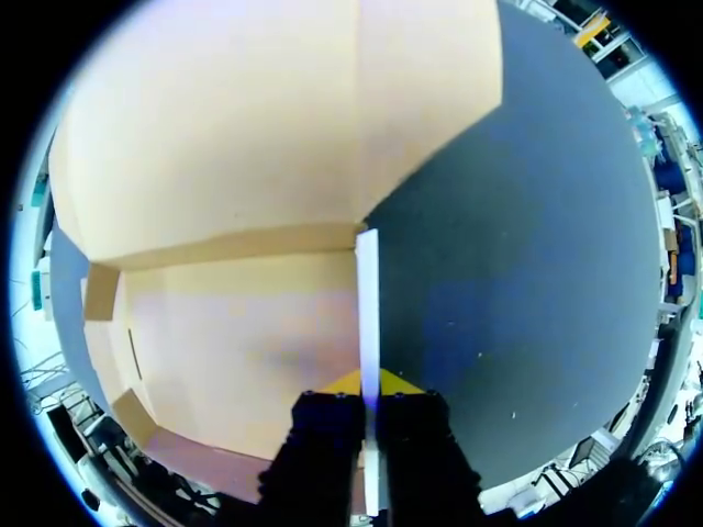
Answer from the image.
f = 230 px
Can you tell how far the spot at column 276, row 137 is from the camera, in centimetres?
About 10.1 centimetres.
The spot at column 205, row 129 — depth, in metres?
About 0.099 metres.
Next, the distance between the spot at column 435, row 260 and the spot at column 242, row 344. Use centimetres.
About 11.0 centimetres.
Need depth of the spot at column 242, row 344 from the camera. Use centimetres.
About 10.8 centimetres.
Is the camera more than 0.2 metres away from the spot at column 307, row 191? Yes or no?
No.
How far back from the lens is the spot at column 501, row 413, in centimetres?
About 11.5 centimetres.
